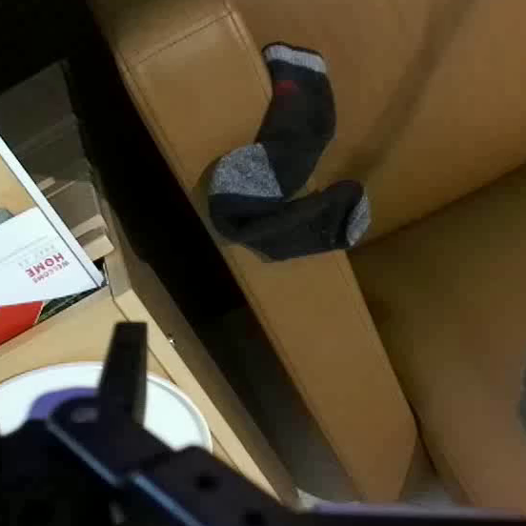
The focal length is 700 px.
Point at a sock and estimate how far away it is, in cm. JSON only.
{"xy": [306, 226], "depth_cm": 60.6}
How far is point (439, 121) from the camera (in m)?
0.833
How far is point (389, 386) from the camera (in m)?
0.775
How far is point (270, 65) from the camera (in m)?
0.568
